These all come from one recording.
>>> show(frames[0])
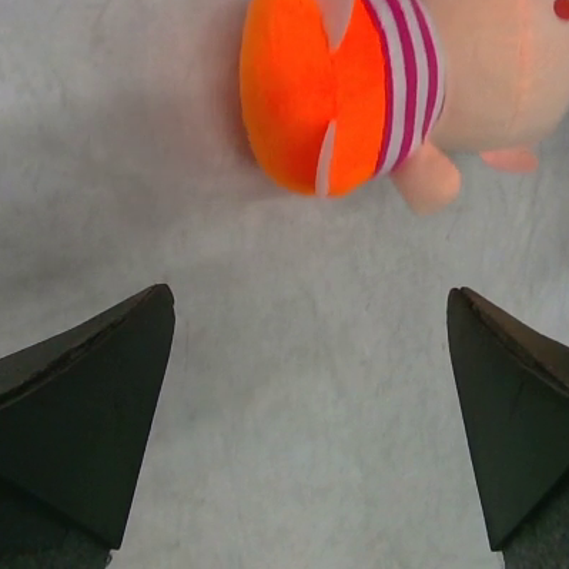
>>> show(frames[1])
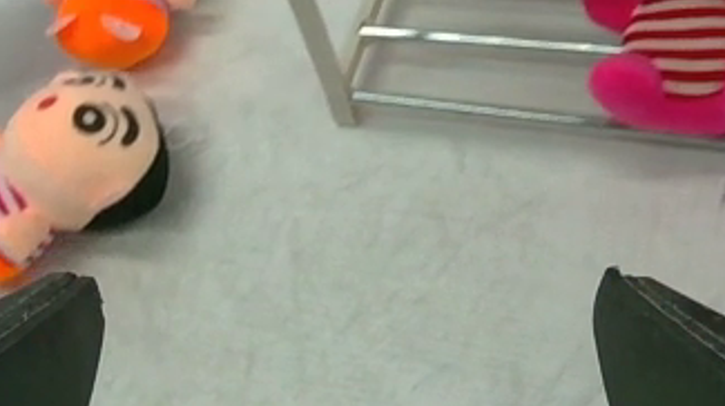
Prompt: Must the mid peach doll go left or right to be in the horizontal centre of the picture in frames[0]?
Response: left

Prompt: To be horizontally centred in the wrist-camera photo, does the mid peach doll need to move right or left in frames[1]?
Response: right

